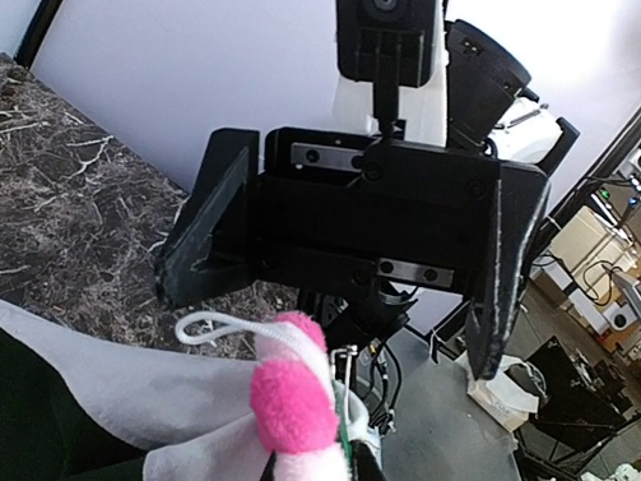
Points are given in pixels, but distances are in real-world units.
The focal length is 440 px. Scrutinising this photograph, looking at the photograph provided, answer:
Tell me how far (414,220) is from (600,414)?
391.8 centimetres

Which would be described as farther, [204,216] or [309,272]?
[309,272]

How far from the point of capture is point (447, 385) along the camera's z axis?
31.44 inches

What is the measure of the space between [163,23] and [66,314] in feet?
1.75

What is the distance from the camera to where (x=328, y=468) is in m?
0.06

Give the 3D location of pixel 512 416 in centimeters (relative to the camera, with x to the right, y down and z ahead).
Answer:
(39.8, 36.1, 79.4)

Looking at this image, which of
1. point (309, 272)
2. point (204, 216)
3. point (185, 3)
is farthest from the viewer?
point (185, 3)

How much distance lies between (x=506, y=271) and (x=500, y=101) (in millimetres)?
143

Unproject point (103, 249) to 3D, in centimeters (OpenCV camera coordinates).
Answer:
(-25.6, 1.1, 47.6)

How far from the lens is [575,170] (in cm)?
69.9

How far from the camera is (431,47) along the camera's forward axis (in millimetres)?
145

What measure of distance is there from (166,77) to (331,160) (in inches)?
25.02

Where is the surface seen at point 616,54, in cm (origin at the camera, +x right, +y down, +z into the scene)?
(52.9, -32.5, 60.6)

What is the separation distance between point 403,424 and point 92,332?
0.45 m

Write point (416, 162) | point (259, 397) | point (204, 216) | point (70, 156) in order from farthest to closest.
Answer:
point (70, 156)
point (416, 162)
point (204, 216)
point (259, 397)

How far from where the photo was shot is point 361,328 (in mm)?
611

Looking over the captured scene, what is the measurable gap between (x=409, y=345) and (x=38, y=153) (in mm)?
718

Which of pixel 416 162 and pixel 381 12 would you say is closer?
pixel 381 12

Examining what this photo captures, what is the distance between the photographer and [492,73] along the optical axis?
0.21 metres

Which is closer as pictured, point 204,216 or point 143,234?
point 204,216

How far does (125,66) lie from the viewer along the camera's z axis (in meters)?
0.69

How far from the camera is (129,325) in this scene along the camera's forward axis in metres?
0.42

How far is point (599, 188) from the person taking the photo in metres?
0.70
